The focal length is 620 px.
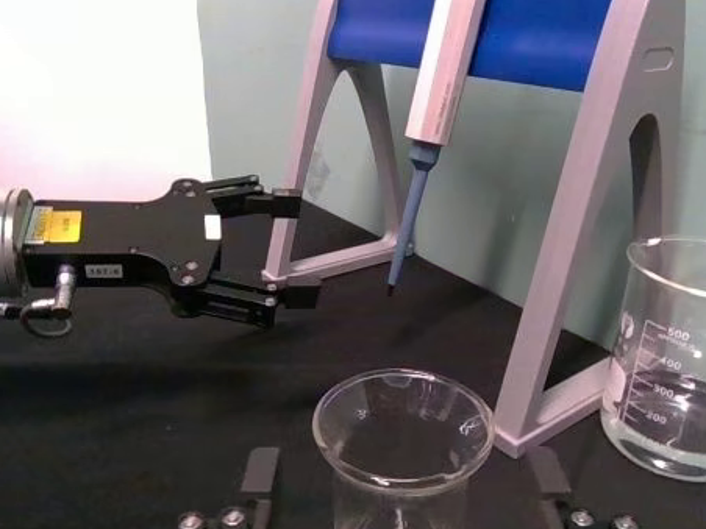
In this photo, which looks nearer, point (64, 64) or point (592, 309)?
point (592, 309)

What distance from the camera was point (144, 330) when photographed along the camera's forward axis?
488mm

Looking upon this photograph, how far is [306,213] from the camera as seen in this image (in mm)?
772

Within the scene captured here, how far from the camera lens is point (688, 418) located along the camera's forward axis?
1.058 ft

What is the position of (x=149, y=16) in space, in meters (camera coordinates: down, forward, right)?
(-0.376, 0.939, -0.307)

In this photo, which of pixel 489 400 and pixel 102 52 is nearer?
pixel 489 400

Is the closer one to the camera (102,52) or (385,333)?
(385,333)

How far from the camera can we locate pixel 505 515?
1.030 feet

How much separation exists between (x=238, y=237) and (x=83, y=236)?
38.1 cm

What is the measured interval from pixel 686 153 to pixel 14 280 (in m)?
0.401

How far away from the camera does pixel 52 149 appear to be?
95.8cm

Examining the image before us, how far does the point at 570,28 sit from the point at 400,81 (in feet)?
0.976

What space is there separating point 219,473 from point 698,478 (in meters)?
0.266

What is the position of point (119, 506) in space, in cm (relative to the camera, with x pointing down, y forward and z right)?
(12.5, 31.7, -12.0)

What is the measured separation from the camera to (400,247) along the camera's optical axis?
1.369 ft

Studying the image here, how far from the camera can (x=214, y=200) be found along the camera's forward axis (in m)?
0.366

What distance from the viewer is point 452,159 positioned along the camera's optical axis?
0.576m

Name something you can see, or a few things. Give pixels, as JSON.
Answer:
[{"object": "glass", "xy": [400, 498]}]
